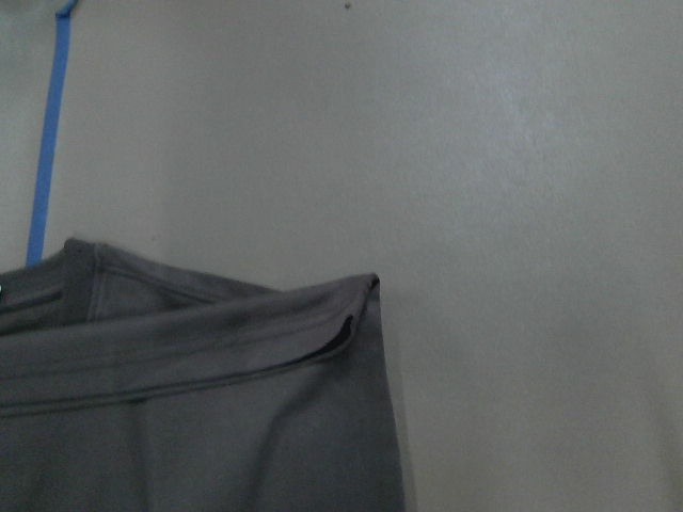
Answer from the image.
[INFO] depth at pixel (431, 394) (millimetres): 236
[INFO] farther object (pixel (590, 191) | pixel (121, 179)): pixel (121, 179)
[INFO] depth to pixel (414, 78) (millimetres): 275
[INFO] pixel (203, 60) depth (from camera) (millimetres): 299
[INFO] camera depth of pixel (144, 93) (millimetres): 300
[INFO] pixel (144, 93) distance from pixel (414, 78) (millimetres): 162
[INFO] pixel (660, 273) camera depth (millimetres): 232
